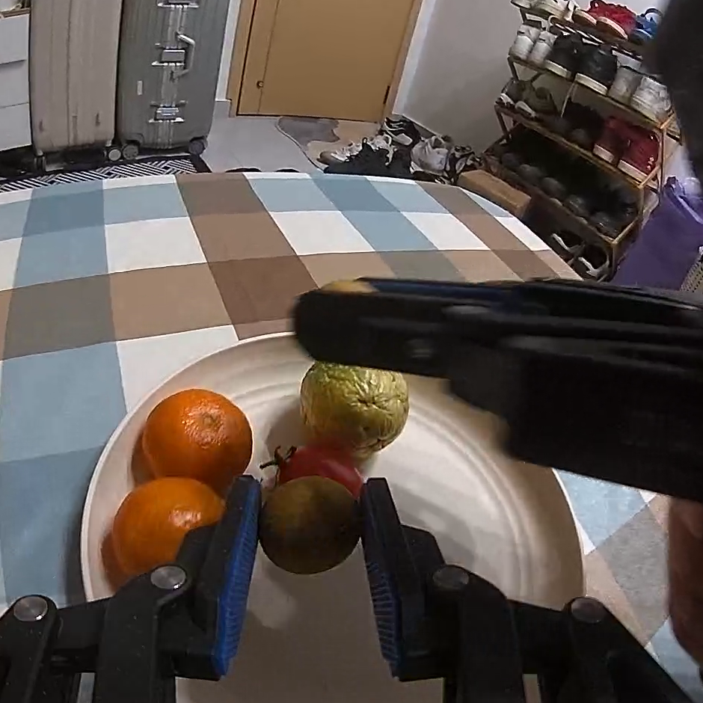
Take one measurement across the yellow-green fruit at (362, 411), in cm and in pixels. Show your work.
Real size ~ 4.2 cm
Opposite edges: (300, 403), (406, 418)
Apparent size = sqrt((406 - 300)**2 + (418 - 403)**2) = 107 px
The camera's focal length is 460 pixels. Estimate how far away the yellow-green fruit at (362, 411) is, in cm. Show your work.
Distance = focal length * real size / apparent size = 460 * 4.2 / 107 = 18.1 cm
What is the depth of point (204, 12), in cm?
114.0
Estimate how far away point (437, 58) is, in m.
1.996
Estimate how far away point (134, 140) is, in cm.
139.4
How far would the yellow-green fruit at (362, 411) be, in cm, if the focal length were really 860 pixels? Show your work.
Distance = focal length * real size / apparent size = 860 * 4.2 / 107 = 33.8 cm
